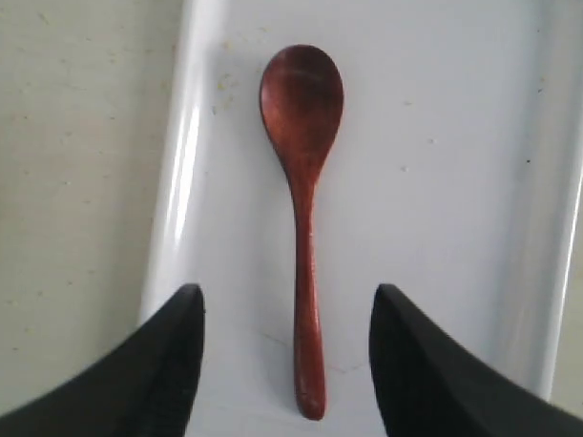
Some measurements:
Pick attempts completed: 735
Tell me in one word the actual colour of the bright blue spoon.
Reddish-brown
Please estimate how far the surface at x=486, y=391 lies from the surface at x=115, y=410. Give it in inches.
2.2
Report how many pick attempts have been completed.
735 pick attempts
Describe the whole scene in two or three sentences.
A reddish-brown spoon lies in a white tray with raised edges, its bowl pointing toward the top of the photo. Two dark gripper fingers reach in from the bottom, one on each side of the handle. A beige surface is visible beside the tray.
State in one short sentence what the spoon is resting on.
The spoon is resting in a white tray.
